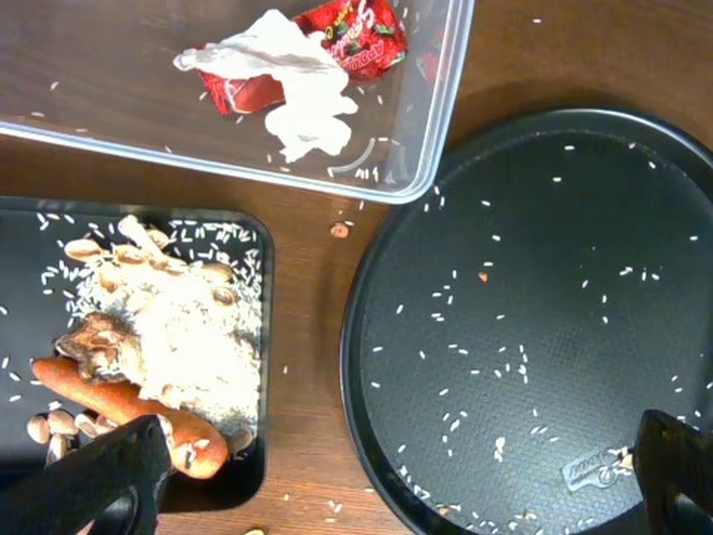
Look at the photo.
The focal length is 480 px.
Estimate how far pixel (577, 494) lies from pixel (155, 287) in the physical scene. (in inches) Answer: The distance separating pixel (155, 287) and pixel (577, 494) is roughly 14.1 inches.
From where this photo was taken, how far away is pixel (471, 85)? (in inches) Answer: From the viewpoint of this photo, pixel (471, 85) is 13.4 inches away.
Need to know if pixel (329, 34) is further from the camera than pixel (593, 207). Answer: no
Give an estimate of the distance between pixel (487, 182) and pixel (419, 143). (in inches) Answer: A straight line from pixel (487, 182) to pixel (419, 143) would be 4.2 inches long.
